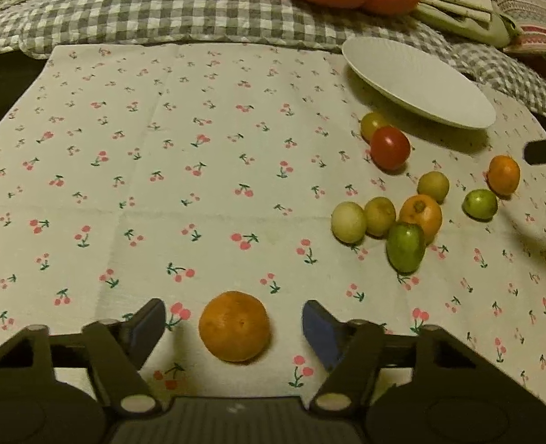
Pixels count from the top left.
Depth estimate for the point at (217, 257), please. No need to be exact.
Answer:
21 cm
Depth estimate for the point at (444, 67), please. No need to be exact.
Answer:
41 cm
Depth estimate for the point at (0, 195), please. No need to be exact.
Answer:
21 cm
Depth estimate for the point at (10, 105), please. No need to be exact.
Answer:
40 cm
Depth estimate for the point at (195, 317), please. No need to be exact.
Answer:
18 cm
